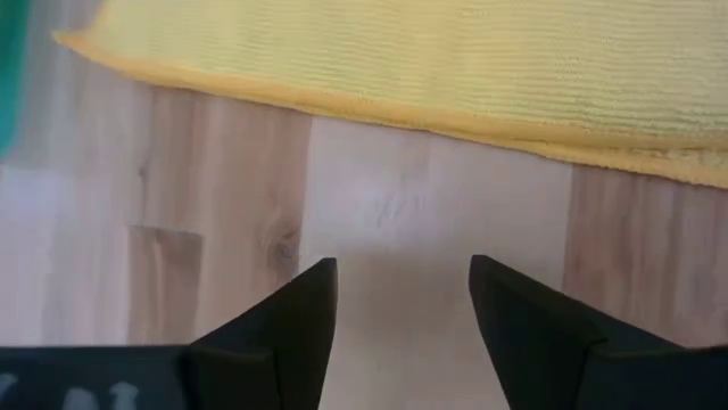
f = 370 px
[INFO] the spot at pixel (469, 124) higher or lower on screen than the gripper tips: Higher.
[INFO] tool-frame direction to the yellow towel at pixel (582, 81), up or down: Up.
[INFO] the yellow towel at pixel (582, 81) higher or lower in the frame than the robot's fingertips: Higher.
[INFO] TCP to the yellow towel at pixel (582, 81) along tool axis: 14 mm.
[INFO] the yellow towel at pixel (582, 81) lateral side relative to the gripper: Right.
